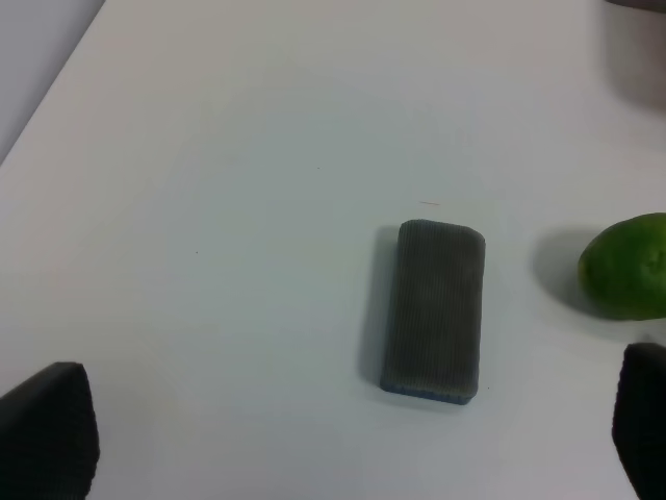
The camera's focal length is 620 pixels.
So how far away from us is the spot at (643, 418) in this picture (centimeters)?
11 centimeters or so.
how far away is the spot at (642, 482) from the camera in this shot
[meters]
I'd say 0.11 meters.
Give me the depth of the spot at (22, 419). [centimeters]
The camera is 10 centimeters from the spot at (22, 419).
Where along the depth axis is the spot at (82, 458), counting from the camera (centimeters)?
I'd say 12 centimeters.
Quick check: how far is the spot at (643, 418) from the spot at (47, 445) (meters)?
About 0.10 meters apart.
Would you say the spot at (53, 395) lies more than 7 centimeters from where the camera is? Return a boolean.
True
